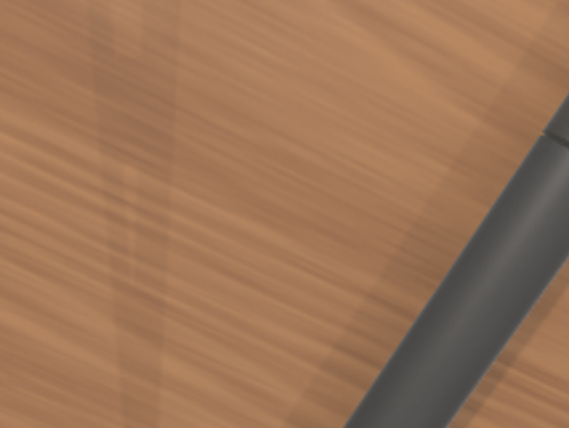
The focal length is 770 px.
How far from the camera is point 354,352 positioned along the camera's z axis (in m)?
0.140

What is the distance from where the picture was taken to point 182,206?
138mm

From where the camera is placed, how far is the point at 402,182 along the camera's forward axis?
13.5 cm

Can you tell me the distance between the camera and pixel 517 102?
132 mm

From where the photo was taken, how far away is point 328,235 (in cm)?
13.7

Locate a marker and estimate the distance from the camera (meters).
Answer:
(445, 354), 0.123 meters

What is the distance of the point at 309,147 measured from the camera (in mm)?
135
